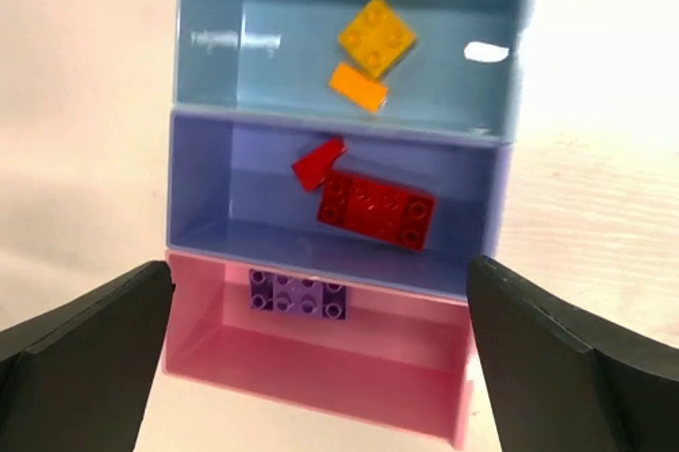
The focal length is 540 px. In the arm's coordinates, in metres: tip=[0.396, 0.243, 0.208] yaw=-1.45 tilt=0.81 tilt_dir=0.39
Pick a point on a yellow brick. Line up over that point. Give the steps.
Yellow brick: pixel (378, 37)
Going straight down, the gripper lands at: (403, 208)
Error right in the image: about -0.012 m
Error up in the image: about 0.092 m
Image right, in the arm's axes = (cos(yaw), sin(yaw)) = (cos(-1.45), sin(-1.45)) = (0.121, -0.993)
Image up, in the arm's axes = (-sin(yaw), cos(yaw)) = (0.993, 0.121)
Move = error right * image right + error up * image up = -0.012 * (0.121, -0.993) + 0.092 * (0.993, 0.121) = (0.090, 0.023) m
Goal = tip + move = (0.396, 0.243) + (0.090, 0.023) = (0.486, 0.266) m
Distance to move = sqrt(0.090^2 + 0.023^2) = 0.093 m
Lined up before the move (within 0.02 m)? 0.093 >= 0.02, so no
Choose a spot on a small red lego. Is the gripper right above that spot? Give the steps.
Small red lego: pixel (311, 169)
Going straight down, the gripper lands at: (403, 208)
Error right in the image: about -0.053 m
Error up in the image: about 0.021 m
Image right, in the arm's axes = (cos(yaw), sin(yaw)) = (cos(-1.45), sin(-1.45)) = (0.121, -0.993)
Image up, in the arm's axes = (-sin(yaw), cos(yaw)) = (0.993, 0.121)
Move = error right * image right + error up * image up = -0.053 * (0.121, -0.993) + 0.021 * (0.993, 0.121) = (0.014, 0.055) m
Goal = tip + move = (0.396, 0.243) + (0.014, 0.055) = (0.410, 0.298) m
Distance to move = sqrt(0.014^2 + 0.055^2) = 0.057 m
Lined up (within 0.02 m)? 0.057 >= 0.02, so no
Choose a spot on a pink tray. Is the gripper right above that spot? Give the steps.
Pink tray: pixel (392, 366)
Going straight down, the gripper lands at: (403, 208)
Error right in the image: about -0.009 m
Error up in the image: about -0.099 m
Image right, in the arm's axes = (cos(yaw), sin(yaw)) = (cos(-1.45), sin(-1.45)) = (0.121, -0.993)
Image up, in the arm's axes = (-sin(yaw), cos(yaw)) = (0.993, 0.121)
Move = error right * image right + error up * image up = -0.009 * (0.121, -0.993) + (-0.099) * (0.993, 0.121) = (-0.099, -0.003) m
Goal = tip + move = (0.396, 0.243) + (-0.099, -0.003) = (0.297, 0.240) m
Distance to move = sqrt((-0.099)^2 + (-0.003)^2) = 0.099 m
Lined up (within 0.02 m)? 0.099 >= 0.02, so no
